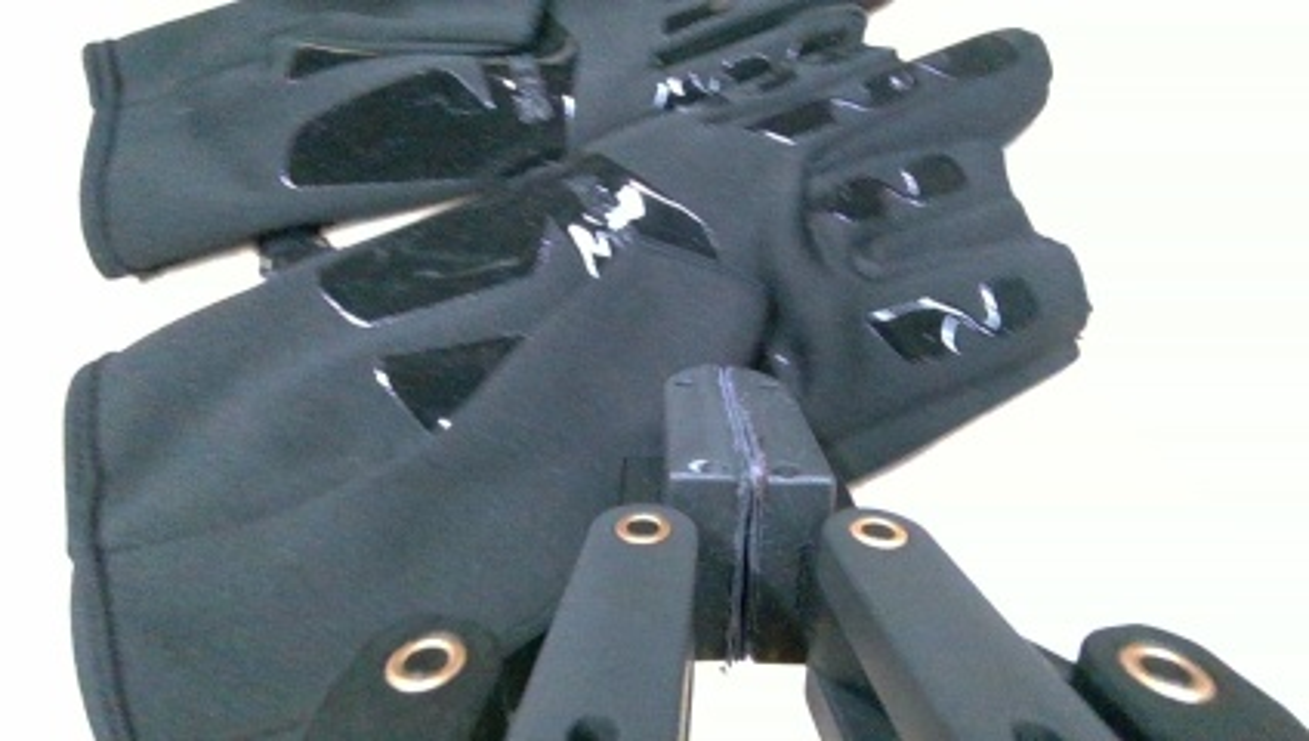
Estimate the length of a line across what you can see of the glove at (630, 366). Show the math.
Actual span ≈ 20.9 cm
Edges: (75, 595), (1017, 207)
Span in pixels = √((1017 − 75)² + (595 − 207)²) = 1019 px
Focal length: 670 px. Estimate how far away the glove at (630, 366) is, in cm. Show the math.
Distance from the camera = focal length × actual span ÷ span in pixels = 670 × 20.9 ÷ 1019 = 13.7 cm
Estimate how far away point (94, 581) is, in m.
0.118
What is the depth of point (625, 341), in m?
0.145
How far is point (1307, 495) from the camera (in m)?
0.121
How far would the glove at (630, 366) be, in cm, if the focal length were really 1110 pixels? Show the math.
Distance from the camera = focal length × actual span ÷ span in pixels = 1110 × 20.9 ÷ 1019 = 22.8 cm
